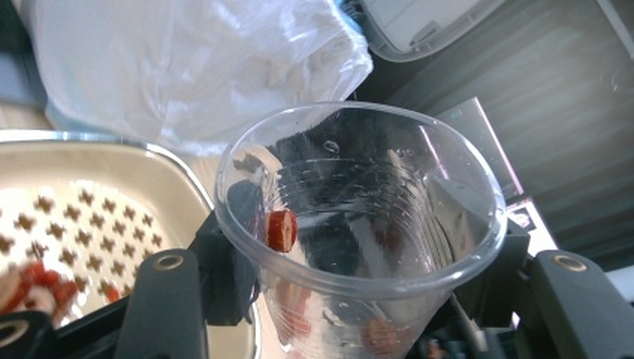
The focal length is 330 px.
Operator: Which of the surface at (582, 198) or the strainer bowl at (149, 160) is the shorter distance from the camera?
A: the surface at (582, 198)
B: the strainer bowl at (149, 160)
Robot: B
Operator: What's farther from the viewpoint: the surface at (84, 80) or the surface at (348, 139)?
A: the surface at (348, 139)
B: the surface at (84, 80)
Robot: B
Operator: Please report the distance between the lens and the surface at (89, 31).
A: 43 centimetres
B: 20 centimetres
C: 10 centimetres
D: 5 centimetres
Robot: B
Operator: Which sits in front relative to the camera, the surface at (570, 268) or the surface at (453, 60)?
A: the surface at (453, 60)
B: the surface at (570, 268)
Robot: B
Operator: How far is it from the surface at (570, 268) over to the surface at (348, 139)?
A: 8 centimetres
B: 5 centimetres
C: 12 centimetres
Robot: A
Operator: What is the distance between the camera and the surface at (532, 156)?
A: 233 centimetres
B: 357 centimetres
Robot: A
